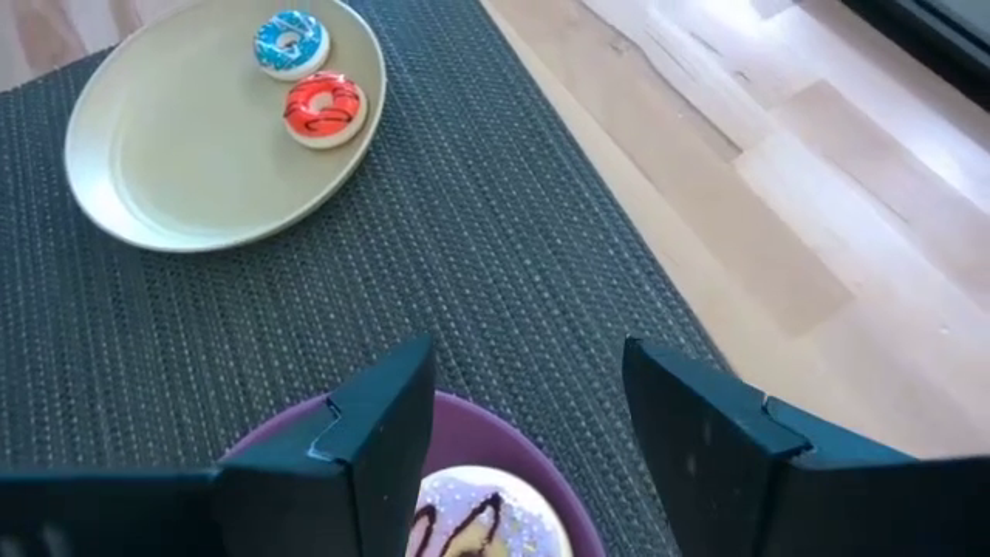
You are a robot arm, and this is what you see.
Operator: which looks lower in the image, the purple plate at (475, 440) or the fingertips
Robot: the purple plate at (475, 440)
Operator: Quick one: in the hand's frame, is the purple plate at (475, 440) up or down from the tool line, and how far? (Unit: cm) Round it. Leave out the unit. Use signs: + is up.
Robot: -9
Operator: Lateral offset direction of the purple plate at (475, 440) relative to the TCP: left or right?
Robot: left
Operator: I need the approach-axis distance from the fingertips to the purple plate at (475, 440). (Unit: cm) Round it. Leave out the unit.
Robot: 8
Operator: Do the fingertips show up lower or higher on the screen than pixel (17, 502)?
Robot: higher
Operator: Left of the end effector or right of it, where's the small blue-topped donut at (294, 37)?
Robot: left
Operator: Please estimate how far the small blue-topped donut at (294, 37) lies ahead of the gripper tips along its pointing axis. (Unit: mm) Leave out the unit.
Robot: 258
